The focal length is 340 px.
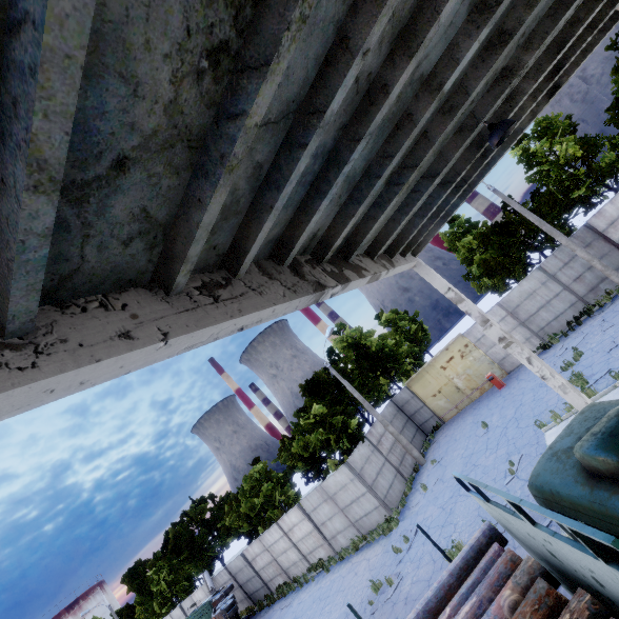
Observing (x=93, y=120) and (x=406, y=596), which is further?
(x=406, y=596)

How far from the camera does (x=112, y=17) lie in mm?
1642

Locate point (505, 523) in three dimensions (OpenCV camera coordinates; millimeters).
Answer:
(2644, 2886, 4530)

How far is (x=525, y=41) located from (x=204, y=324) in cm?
704

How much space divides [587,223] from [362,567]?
21.5 m

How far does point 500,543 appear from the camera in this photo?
4566 millimetres

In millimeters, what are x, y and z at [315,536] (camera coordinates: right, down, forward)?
(367, 14613, 21571)

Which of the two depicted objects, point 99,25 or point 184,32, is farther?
point 184,32

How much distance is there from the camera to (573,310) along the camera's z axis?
64.2 ft

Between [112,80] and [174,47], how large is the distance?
0.42 meters

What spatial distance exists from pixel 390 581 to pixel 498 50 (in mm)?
16705

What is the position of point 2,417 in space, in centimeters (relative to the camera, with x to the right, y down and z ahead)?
(-186, 65, 202)

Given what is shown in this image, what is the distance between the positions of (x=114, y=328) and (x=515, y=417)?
18.5 metres

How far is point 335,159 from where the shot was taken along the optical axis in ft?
14.1

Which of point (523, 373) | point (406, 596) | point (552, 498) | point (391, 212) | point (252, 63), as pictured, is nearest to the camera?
point (252, 63)

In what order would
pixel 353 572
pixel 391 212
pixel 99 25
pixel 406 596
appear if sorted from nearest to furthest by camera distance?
pixel 99 25 → pixel 391 212 → pixel 406 596 → pixel 353 572

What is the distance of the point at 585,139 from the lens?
2060 cm

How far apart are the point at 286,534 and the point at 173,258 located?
2536 cm

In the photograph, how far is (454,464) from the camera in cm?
1754

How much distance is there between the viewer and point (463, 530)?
12299 mm

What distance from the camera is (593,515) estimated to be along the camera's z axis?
366cm

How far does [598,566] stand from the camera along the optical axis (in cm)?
276

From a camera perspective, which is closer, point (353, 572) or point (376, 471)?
point (353, 572)
